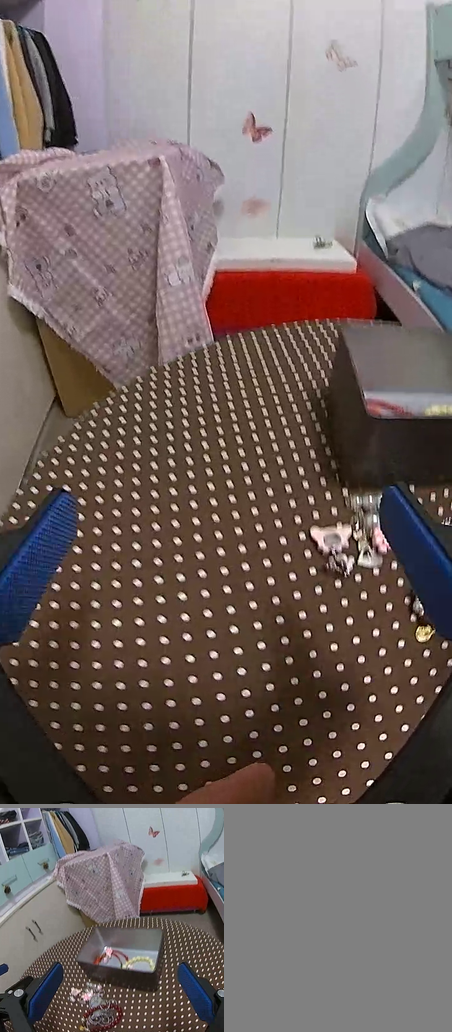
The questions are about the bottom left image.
How far off is the grey metal tin at (139, 940) from the pink checked cloth at (104, 888)?
a: 1709 mm
b: 795 mm
b
How far off is point (109, 840) from the red bench at (173, 897)?
a: 1688 mm
b: 952 mm
b
How far off is point (80, 845) from point (60, 872)?
a: 497 mm
b: 870 mm
c: 284 mm
d: 162 mm
a
How far off is point (14, 894) from point (46, 871)?
a: 363 mm
b: 546 mm
a
How far off is point (64, 879) from point (112, 918)?
a: 497 mm
b: 354 mm
a
Let me know whether the red bench at (173, 897) is farther from the camera than 900 mm.
a: Yes
b: No
a
distance from camera to the pink checked cloth at (104, 888)?
a: 467 mm
b: 1021 mm
b
